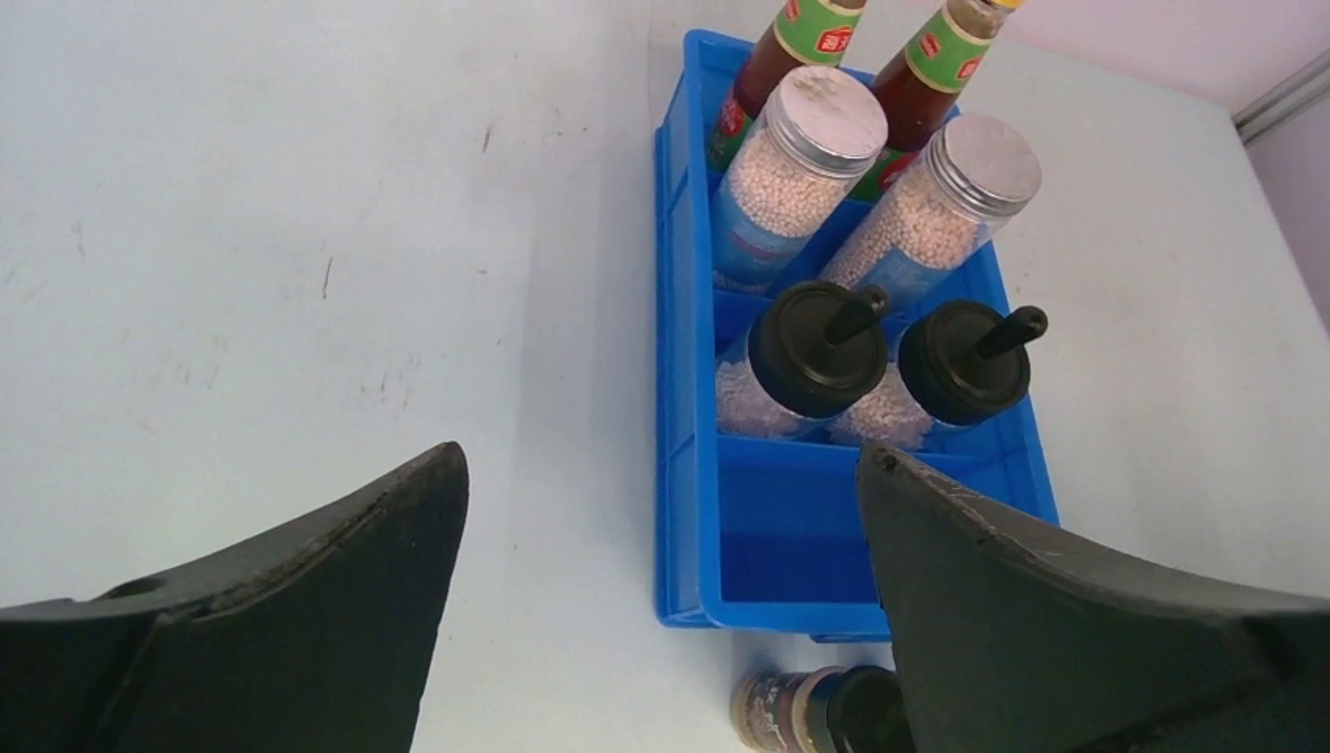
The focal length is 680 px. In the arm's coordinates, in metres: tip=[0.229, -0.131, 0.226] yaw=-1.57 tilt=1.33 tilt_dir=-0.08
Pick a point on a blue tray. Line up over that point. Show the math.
Blue tray: at (764, 568)
Spot straight below the gripper: (531, 590)
Offset right in the picture ≈ 0.127 m
Offset up in the picture ≈ 0.016 m
Picture right, in the arm's axes = (cos(yaw), sin(yaw)) = (cos(-1.57), sin(-1.57)) = (0.001, -1.000)
Picture up, in the arm's axes = (-sin(yaw), cos(yaw)) = (1.000, 0.001)
Move = offset right × picture right + offset up × picture up = 0.127 × (0.001, -1.000) + 0.016 × (1.000, 0.001) = (0.016, -0.127) m
Goal = tip + move = (0.229, -0.131) + (0.016, -0.127) = (0.245, -0.258) m
Length of the move = √(0.016² + (-0.127)²) = 0.128 m
Lined up to begin with (within 0.02 m)? 0.128 ≥ 0.02, so no
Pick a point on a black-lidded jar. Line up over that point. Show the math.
Black-lidded jar: at (800, 367)
Spot straight below the gripper: (531, 590)
Offset right in the picture ≈ 0.097 m
Offset up in the picture ≈ 0.084 m
Picture right, in the arm's axes = (cos(yaw), sin(yaw)) = (cos(-1.57), sin(-1.57)) = (0.001, -1.000)
Picture up, in the arm's axes = (-sin(yaw), cos(yaw)) = (1.000, 0.001)
Move = offset right × picture right + offset up × picture up = 0.097 × (0.001, -1.000) + 0.084 × (1.000, 0.001) = (0.084, -0.097) m
Goal = tip + move = (0.229, -0.131) + (0.084, -0.097) = (0.313, -0.228) m
Length of the move = √(0.084² + (-0.097)²) = 0.128 m
Lined up to begin with (within 0.02 m)? 0.128 ≥ 0.02, so no
